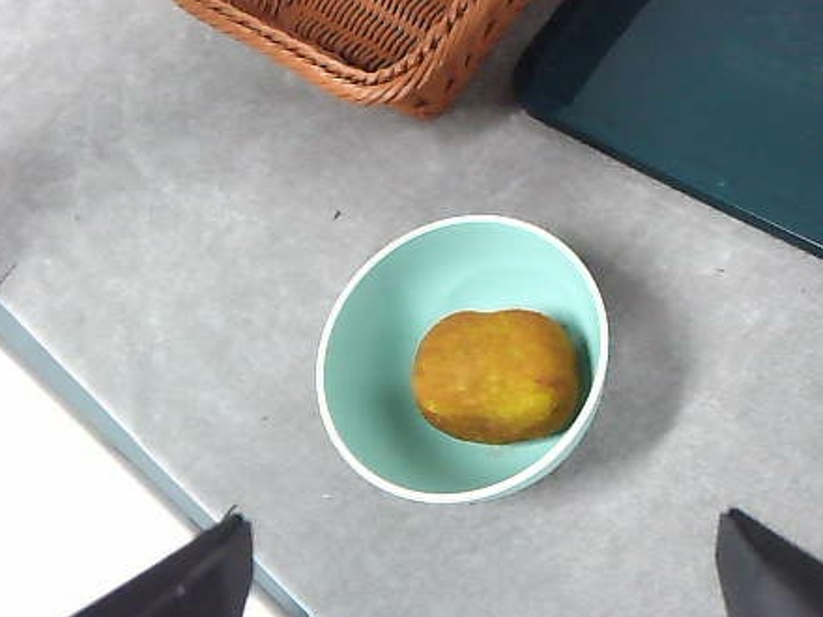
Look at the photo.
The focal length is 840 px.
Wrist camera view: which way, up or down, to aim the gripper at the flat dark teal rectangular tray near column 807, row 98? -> up
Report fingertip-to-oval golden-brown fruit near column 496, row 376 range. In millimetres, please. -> approximately 208 mm
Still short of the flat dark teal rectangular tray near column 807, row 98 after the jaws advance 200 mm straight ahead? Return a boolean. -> true
